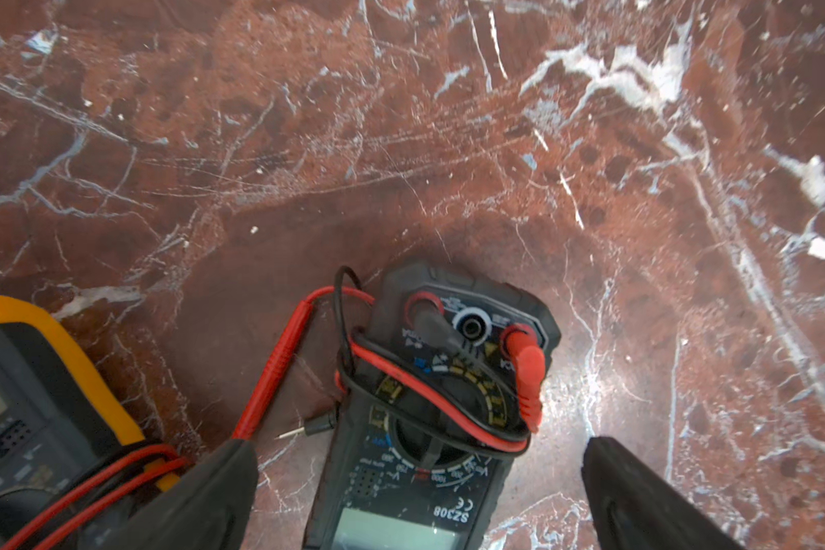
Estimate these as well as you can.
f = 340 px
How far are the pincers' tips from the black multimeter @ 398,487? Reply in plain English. The black multimeter @ 398,487 sits 4 centimetres from the gripper's fingertips.
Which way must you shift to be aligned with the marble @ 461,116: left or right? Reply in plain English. The marble @ 461,116 lies to the gripper's right.
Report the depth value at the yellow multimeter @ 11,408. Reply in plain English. The yellow multimeter @ 11,408 has a depth from the camera of 12 centimetres.
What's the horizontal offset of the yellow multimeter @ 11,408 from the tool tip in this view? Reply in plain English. Compared with the fingertips, the yellow multimeter @ 11,408 sits off to the side by 14 centimetres to the left.
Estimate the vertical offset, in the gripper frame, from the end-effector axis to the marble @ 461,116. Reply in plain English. According to the wrist camera, the marble @ 461,116 sits relative to the claw's center line at 7 centimetres up.
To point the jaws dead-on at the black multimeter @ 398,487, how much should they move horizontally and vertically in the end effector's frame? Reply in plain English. The sideways and vertical offset from the gripper's axis to the black multimeter @ 398,487 is 1 centimetre to the left and 4 centimetres down.
